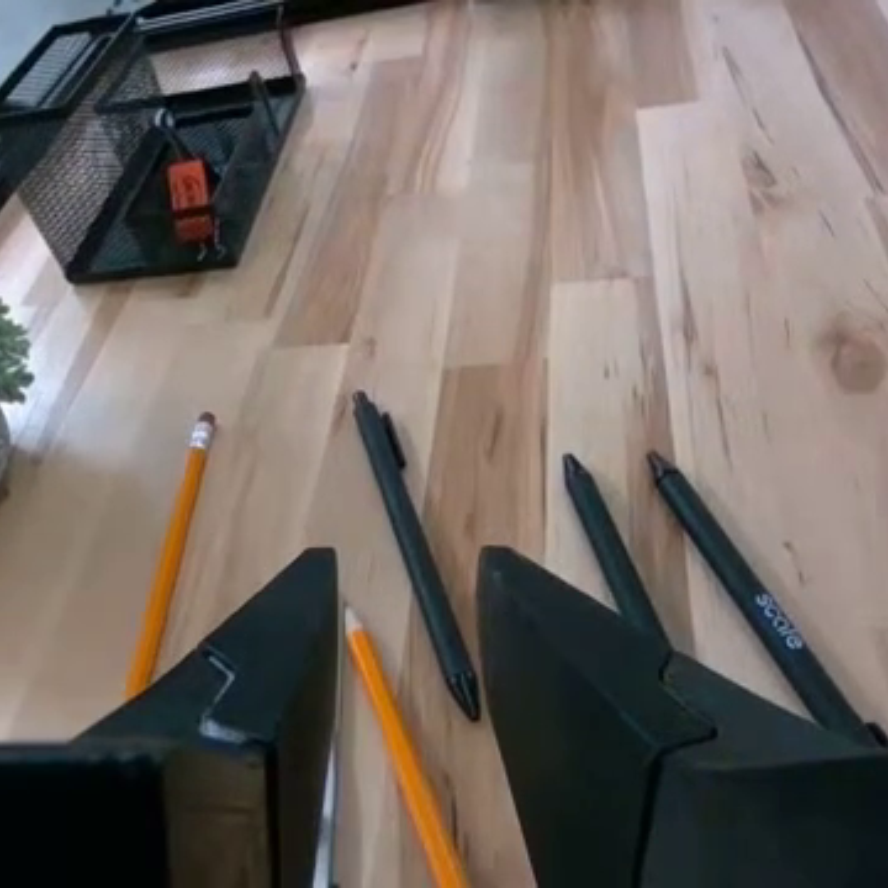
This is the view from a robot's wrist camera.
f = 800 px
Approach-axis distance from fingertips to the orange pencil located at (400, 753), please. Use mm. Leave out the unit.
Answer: 93
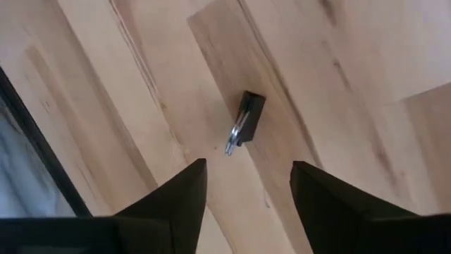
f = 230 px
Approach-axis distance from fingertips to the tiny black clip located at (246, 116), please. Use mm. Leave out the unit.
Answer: 47
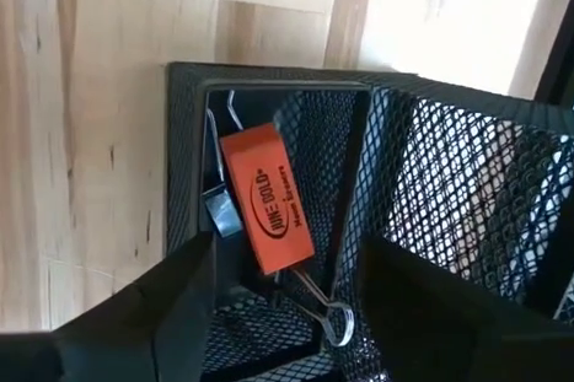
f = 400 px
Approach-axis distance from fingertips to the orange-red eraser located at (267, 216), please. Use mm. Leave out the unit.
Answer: 32
